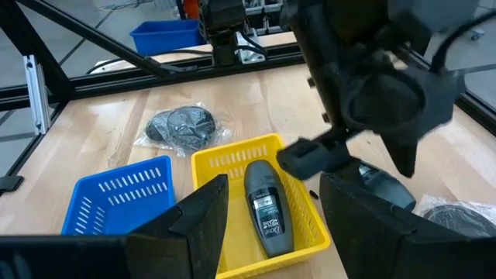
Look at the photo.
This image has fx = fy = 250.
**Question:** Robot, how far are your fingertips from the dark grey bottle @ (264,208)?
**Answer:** Roughly 169 mm

